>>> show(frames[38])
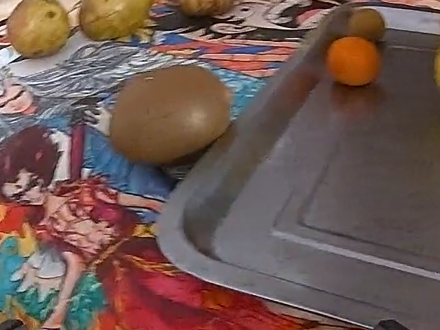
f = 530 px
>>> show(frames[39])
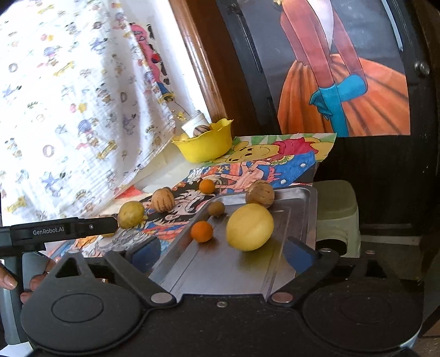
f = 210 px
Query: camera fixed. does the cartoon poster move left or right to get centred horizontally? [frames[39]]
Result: Left.
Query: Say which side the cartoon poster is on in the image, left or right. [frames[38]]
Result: Left.
